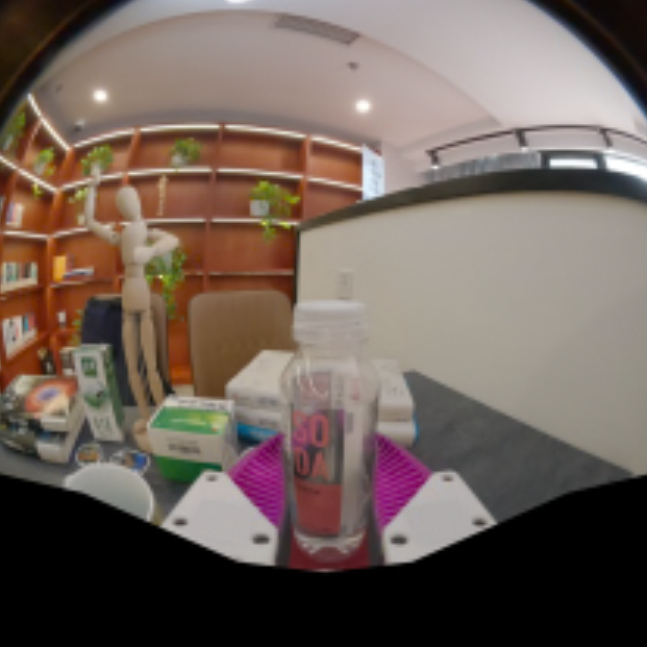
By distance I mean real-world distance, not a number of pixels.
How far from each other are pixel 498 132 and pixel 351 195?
5.413ft

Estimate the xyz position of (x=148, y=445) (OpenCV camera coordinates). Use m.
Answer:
(-0.227, 0.157, 0.272)

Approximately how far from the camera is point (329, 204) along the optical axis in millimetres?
2478

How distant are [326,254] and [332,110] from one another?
180.7cm

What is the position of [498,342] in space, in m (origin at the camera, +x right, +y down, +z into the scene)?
(0.309, 0.033, 0.410)

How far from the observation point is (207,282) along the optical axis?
2031 millimetres

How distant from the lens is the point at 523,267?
353mm

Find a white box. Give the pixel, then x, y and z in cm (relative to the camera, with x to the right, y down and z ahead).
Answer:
(264,382), at (-7.7, 7.6, 34.1)

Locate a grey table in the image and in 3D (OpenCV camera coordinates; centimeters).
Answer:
(492, 445), at (24.2, 17.6, 30.7)

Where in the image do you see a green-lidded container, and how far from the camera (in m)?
(189,423), 0.236 m

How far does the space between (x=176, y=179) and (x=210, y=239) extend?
656 millimetres

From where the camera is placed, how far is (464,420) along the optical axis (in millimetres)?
385

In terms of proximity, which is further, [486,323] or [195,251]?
[195,251]

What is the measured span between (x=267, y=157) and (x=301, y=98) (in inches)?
26.99

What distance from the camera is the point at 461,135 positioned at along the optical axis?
185.5 centimetres

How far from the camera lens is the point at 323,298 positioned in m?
1.033

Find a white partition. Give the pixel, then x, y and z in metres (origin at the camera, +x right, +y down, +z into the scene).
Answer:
(523, 273), at (0.329, -0.083, 0.354)

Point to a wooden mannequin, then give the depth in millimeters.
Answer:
(132, 289), 256 millimeters

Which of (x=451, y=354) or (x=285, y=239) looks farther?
(x=285, y=239)

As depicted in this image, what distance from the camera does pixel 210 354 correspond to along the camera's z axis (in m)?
0.886

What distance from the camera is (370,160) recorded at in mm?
791

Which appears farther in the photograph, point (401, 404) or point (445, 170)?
point (445, 170)

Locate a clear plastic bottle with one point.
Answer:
[329,429]
